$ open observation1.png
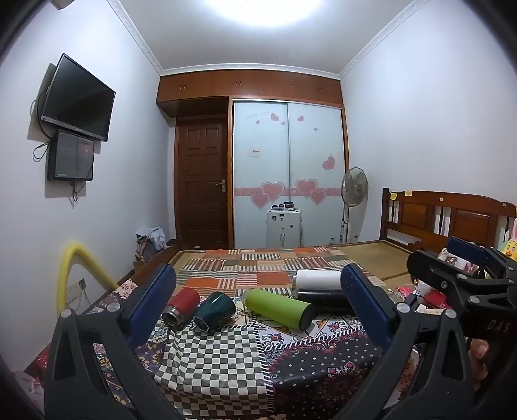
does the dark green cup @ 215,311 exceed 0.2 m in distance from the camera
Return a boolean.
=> True
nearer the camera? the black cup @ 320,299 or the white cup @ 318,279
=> The black cup, by the look of it.
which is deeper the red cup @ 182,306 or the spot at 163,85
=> The spot at 163,85 lies farther out.
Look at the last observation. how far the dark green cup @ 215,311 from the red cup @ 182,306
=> Somewhere around 0.087 m.
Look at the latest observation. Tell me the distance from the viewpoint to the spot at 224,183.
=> Roughly 2.931 m.
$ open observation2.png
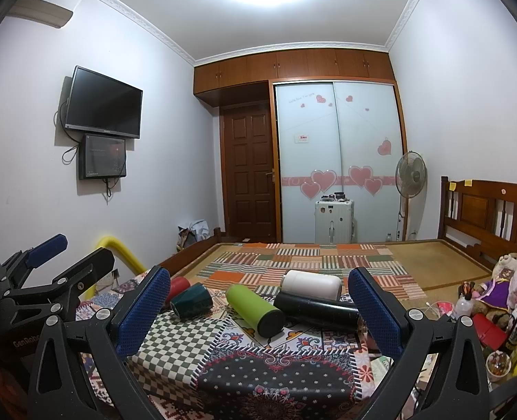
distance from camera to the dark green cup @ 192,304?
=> About 0.436 m.
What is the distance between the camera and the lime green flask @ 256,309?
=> About 0.387 m from the camera.
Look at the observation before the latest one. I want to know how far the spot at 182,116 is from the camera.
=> It's 2.726 m away.
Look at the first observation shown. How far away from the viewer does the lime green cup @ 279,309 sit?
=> 0.394 m from the camera.
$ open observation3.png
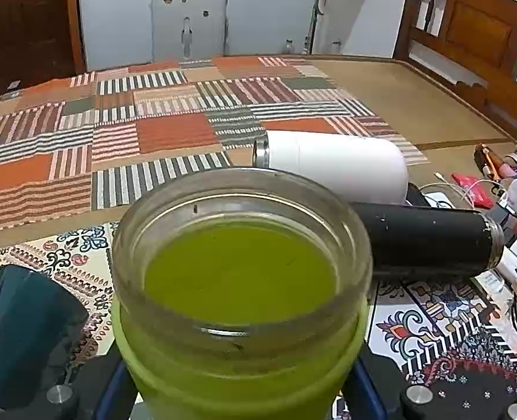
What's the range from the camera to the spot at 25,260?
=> That's 0.287 m.
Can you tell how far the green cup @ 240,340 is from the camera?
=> Depth: 0.058 m.
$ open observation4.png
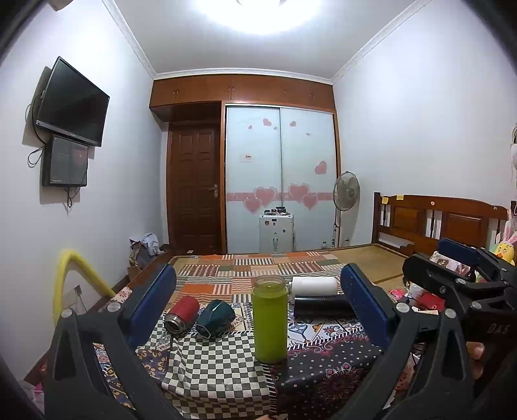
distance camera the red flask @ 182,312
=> Roughly 0.401 m from the viewpoint.
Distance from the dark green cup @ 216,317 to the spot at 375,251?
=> roughly 1.616 m
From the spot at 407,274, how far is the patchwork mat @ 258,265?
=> I get 1.318 m.
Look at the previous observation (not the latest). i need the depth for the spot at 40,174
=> 0.682 m.
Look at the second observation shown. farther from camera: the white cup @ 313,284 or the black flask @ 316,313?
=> The white cup is more distant.
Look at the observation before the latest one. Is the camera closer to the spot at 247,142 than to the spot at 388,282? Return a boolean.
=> False
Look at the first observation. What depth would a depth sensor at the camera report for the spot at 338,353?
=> Around 0.277 m.
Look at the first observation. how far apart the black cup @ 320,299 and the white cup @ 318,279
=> I'd say 0.071 m.
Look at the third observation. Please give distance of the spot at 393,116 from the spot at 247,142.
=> Best guess: 0.514 m.
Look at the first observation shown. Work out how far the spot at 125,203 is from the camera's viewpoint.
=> Around 1.613 m.
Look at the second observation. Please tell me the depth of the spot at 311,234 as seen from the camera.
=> 2.359 m, roughly.
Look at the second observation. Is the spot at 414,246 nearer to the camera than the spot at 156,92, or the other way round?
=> That's the spot at 414,246.
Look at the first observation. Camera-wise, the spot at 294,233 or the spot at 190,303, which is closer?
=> Looks like the spot at 190,303.
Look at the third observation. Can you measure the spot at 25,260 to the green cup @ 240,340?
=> 0.316 m or so.
